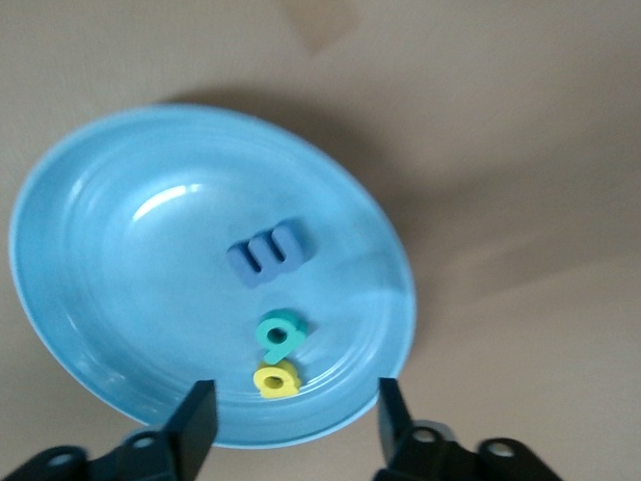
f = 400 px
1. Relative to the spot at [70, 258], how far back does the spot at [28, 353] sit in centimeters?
5.2 cm
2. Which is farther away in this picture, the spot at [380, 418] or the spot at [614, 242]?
the spot at [614, 242]
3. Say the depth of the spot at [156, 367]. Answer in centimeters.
24.1 cm
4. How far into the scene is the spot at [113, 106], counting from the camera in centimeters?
18.2 cm
